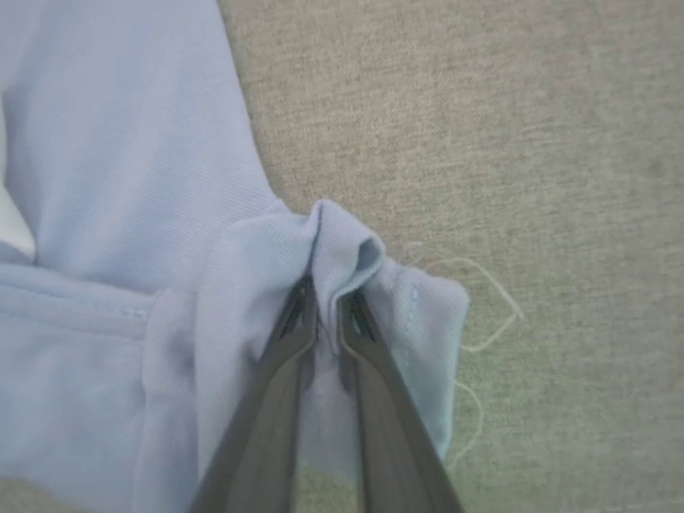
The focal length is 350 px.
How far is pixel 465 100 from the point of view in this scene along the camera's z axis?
0.096 meters

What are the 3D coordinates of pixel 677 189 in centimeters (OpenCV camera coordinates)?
(8.4, -1.7, 9.1)

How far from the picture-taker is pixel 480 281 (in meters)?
0.093

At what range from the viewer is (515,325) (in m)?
0.092

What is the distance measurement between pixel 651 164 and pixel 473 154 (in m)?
0.042

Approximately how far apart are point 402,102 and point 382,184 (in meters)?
0.023

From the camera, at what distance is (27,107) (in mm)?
106

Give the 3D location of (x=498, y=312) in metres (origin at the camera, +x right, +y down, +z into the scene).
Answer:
(0.040, 0.014, 0.092)

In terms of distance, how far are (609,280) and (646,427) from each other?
0.037m

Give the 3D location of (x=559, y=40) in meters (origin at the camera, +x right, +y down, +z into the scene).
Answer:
(0.057, -0.057, 0.094)

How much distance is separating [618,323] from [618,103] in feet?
0.180

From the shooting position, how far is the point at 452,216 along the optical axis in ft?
0.309

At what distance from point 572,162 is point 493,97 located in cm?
2.6

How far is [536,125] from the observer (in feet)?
0.309

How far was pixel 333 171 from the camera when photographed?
0.097 metres

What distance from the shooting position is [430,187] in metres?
0.095

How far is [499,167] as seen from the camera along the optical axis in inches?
3.71

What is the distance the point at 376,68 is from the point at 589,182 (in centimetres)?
6.2
